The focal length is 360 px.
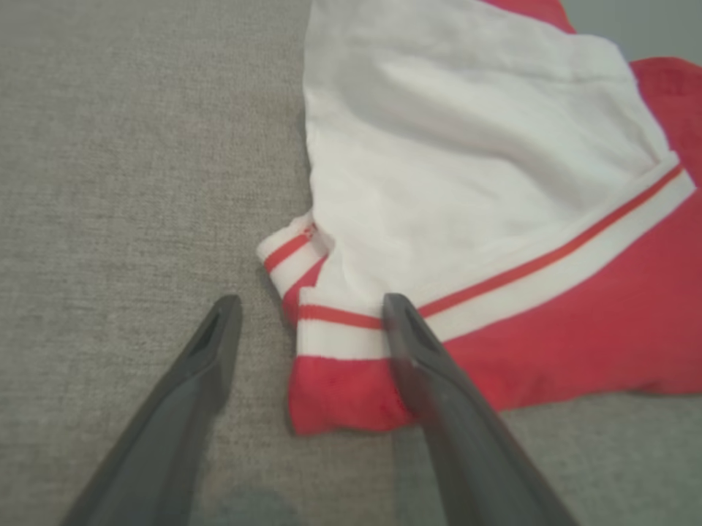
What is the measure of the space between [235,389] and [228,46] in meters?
0.163

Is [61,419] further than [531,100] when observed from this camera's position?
No

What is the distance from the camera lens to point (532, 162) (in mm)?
128

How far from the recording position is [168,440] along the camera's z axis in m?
0.059

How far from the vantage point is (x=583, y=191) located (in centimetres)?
12.9

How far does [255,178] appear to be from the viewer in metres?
0.123

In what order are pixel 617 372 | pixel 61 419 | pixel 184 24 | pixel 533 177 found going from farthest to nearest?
pixel 184 24
pixel 533 177
pixel 617 372
pixel 61 419

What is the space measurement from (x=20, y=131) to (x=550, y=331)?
0.588ft

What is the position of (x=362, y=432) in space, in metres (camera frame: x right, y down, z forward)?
(0.003, 0.043, 0.090)

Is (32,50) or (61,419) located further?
(32,50)

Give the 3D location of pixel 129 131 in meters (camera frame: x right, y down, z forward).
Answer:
(-0.077, -0.046, 0.120)

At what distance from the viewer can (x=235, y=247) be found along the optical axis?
0.106 metres

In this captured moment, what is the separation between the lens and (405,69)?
130 mm

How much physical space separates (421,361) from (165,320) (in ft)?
0.212

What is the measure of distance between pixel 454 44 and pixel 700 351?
0.428 feet

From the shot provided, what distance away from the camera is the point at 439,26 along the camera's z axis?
13.4cm

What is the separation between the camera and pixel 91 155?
0.109 m

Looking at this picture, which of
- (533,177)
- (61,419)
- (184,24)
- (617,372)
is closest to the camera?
(61,419)

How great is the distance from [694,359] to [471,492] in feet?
0.335

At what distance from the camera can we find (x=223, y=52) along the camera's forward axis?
16.4cm

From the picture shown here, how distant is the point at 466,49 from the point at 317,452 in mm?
144

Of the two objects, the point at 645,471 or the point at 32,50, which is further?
the point at 32,50

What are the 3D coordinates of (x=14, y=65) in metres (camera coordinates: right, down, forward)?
(-0.130, -0.077, 0.125)
